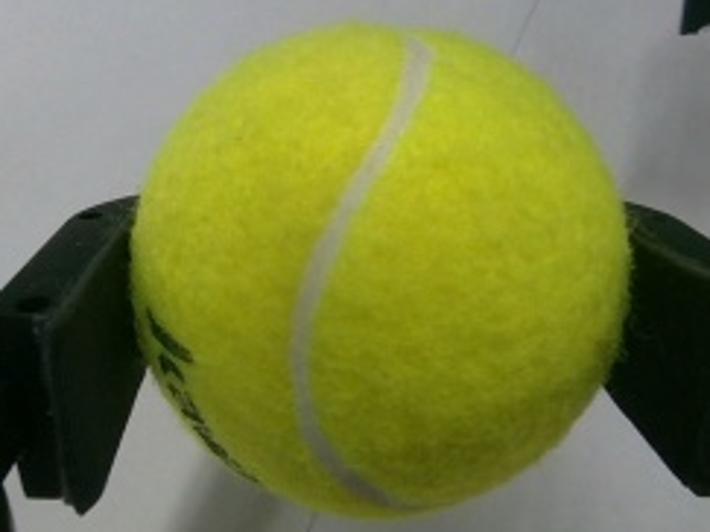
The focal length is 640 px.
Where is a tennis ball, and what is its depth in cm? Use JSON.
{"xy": [381, 247], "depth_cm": 5.6}
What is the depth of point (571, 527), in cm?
15.1
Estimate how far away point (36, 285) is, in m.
0.077
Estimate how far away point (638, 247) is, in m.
0.089
